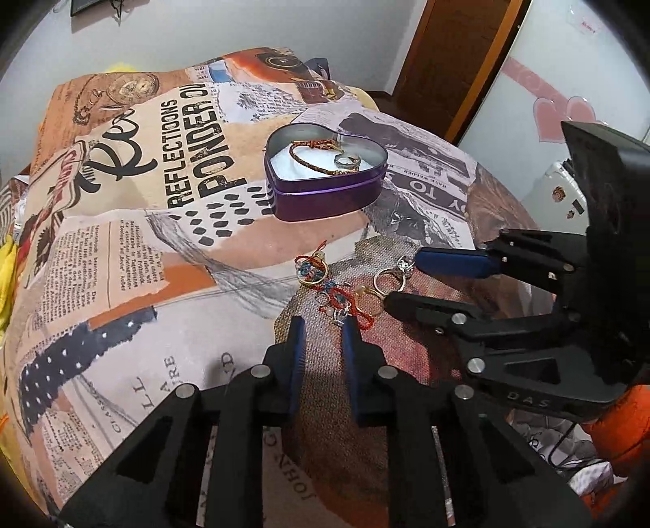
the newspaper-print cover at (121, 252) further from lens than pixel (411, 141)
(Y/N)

N

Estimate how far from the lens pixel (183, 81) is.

42 cm

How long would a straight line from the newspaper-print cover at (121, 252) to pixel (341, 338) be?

14 cm

